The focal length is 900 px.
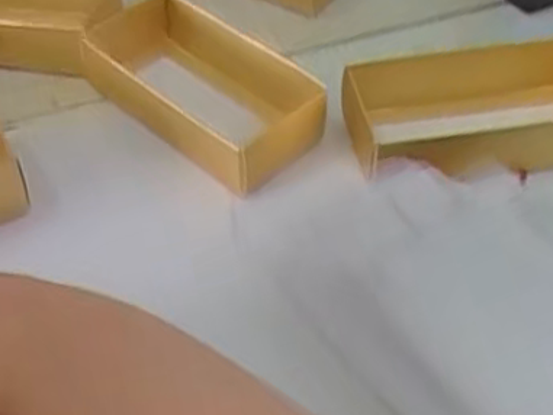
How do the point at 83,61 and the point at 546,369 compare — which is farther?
the point at 83,61

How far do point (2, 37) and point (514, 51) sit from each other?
0.810ft

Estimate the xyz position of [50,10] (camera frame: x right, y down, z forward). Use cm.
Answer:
(-12.2, -10.6, 47.9)

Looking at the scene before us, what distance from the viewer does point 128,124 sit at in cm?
43.2

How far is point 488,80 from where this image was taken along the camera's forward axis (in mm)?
437

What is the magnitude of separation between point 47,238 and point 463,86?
20.8cm

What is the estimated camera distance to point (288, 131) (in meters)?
0.408

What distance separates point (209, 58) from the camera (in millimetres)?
450

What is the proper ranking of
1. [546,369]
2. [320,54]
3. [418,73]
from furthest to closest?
[320,54], [418,73], [546,369]

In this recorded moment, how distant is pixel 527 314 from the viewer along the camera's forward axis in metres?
0.318

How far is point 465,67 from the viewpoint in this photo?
1.410 ft

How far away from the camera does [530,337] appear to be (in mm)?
313

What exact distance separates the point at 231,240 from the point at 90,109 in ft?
0.368

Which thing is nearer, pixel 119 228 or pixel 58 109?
pixel 119 228

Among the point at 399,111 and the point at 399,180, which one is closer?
the point at 399,180

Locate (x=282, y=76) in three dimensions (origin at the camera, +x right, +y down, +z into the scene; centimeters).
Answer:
(0.2, -6.1, 41.6)

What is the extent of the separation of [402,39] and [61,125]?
7.33 inches

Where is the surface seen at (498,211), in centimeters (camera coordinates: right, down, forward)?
(8.6, 0.1, 35.5)

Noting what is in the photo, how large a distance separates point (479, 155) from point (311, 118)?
0.076 meters

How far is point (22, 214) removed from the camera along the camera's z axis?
1.283ft

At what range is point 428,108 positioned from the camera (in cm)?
44.3

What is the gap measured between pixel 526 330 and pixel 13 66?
11.26 inches

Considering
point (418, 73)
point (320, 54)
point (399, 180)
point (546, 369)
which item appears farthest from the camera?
point (320, 54)
